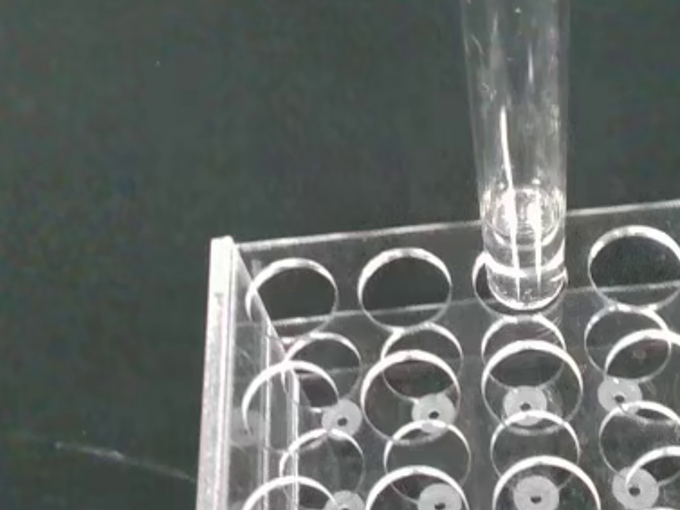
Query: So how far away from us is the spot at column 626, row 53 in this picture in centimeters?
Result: 33.8
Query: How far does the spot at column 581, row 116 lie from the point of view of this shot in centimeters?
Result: 32.8
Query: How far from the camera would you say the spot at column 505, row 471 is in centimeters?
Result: 26.9
